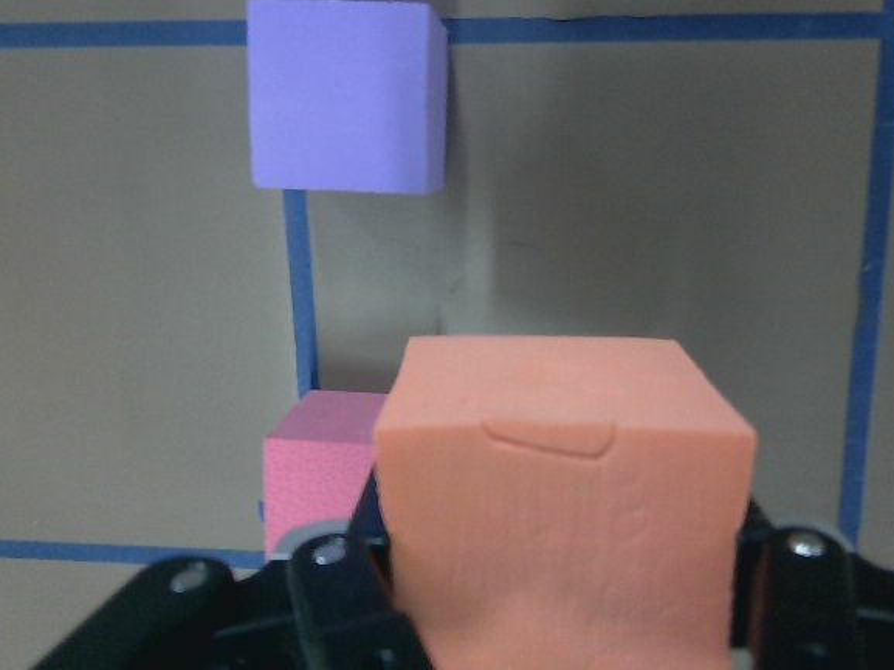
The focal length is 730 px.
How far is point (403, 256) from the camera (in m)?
0.31
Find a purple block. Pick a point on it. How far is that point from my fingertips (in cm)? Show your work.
Where the fingertips would meet: pixel (548, 471), depth: about 15.9 cm
Purple block: pixel (347, 73), depth: about 23.6 cm
Forward = object depth - fingertip depth = 23.6 - 15.9 = 7.7 cm
Right of the fingertips: about -6.0 cm
Down from the fingertips: about -11.1 cm
Distance = sqrt(forward^2 + right^2 + down^2) = sqrt(7.7^2 + (-6.0)^2 + (-11.1)^2) = 14.8 cm
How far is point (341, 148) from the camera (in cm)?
24.1
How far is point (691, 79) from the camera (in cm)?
28.8
